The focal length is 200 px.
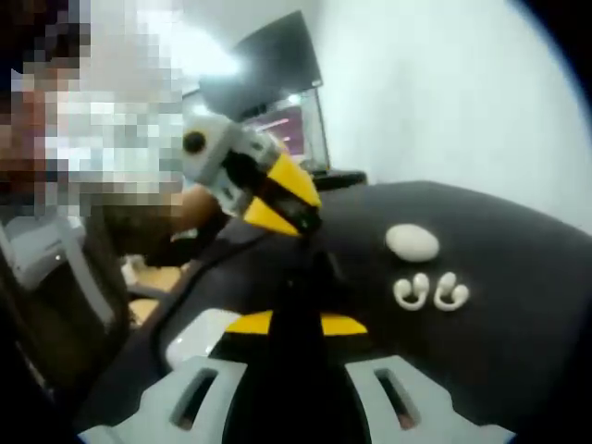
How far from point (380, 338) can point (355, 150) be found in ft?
4.669

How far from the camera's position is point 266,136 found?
16.3 centimetres

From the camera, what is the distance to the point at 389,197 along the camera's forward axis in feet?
1.506

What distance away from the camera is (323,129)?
6.708ft

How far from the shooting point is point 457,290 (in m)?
0.099

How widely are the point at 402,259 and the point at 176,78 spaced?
2.893 meters

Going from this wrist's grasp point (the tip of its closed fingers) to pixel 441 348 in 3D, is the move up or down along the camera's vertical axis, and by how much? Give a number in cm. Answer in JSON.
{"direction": "down", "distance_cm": 1.8}

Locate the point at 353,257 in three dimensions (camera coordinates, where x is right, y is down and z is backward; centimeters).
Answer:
(6.2, 3.8, -20.6)

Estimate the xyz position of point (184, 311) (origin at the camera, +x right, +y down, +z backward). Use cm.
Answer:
(-10.6, 8.3, -14.9)

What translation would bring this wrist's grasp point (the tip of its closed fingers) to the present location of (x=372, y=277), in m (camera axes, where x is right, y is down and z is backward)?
(0.057, -0.005, -0.036)

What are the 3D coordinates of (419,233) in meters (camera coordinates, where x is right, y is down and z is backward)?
(0.124, 0.011, -0.171)

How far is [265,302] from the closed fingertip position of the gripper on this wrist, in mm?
49

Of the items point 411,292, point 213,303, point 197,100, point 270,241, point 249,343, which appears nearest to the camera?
point 249,343

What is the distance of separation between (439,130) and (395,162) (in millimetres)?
377

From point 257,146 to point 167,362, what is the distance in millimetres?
193

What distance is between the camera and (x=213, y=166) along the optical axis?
0.189 metres

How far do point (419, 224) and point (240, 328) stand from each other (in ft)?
0.928

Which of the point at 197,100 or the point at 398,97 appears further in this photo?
the point at 197,100

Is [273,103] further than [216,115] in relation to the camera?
Yes

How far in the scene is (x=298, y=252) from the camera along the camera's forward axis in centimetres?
24.4

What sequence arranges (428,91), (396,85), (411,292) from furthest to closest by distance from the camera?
1. (396,85)
2. (428,91)
3. (411,292)

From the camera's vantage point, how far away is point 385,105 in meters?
0.786

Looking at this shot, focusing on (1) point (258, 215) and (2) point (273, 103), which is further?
(2) point (273, 103)

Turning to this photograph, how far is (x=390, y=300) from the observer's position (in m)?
0.129

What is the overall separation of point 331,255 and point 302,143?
572mm

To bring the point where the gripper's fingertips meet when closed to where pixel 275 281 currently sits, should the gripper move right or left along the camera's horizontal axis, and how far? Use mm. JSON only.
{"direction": "left", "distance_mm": 33}

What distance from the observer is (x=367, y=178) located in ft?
4.130
